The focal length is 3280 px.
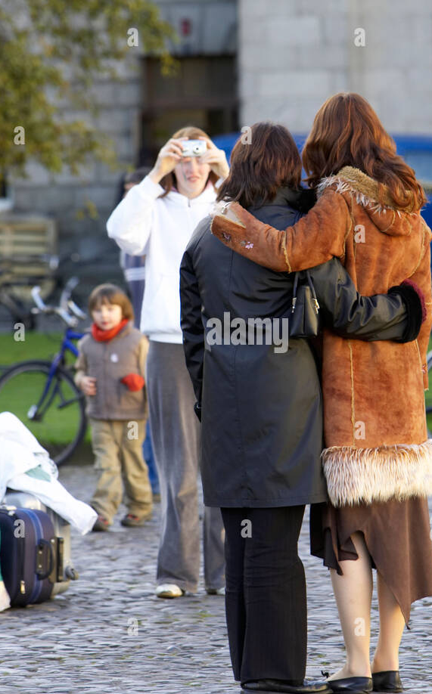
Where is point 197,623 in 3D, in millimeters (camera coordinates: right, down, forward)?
(-68, 1028, 12182)

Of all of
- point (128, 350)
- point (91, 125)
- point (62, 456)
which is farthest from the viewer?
point (91, 125)

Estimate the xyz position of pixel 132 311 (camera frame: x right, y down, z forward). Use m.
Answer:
(-0.44, -0.19, 17.23)

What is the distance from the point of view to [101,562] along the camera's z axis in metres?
14.8

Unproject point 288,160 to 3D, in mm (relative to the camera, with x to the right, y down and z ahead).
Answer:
(219, -563, 9893)

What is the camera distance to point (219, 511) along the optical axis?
13098mm

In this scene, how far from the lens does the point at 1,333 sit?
1466 inches

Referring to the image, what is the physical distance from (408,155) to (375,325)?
1096 inches

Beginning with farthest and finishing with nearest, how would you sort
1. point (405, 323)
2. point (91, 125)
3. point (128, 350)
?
point (91, 125) > point (128, 350) > point (405, 323)

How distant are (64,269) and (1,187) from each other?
318cm

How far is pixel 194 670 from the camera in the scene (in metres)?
10.8

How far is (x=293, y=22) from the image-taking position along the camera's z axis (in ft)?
140

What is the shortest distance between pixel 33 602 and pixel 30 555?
35 centimetres

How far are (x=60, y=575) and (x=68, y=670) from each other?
2363 millimetres

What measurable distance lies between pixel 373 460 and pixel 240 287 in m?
0.65

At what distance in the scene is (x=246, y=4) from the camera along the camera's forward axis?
42.6m

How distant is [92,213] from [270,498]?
97.2 feet

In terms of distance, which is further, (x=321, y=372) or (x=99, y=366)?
(x=99, y=366)

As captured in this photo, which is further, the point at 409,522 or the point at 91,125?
the point at 91,125

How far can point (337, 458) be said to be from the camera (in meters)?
9.72

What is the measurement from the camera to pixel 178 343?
1307cm

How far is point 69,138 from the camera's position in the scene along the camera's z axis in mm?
37253

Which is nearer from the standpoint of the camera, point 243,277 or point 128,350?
point 243,277
